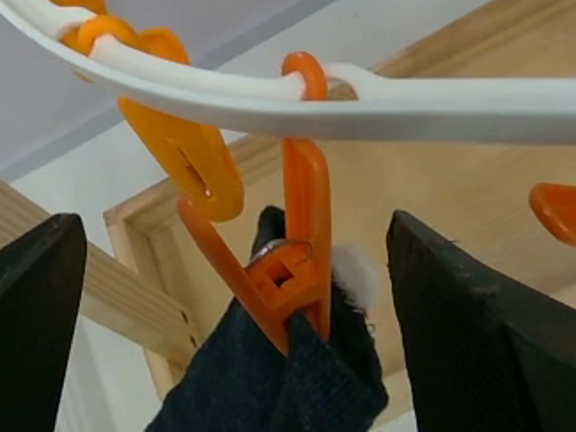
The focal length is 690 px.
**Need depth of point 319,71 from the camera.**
The camera is 12.1 centimeters from point 319,71.

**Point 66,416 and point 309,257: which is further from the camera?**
I think point 66,416.

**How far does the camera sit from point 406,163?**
Close to 57.0 centimeters.

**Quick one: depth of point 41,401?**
Looks like 11.8 centimeters.

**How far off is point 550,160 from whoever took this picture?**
Roughly 54.1 centimeters from the viewpoint.

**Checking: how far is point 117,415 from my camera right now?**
Roughly 56.3 centimeters.

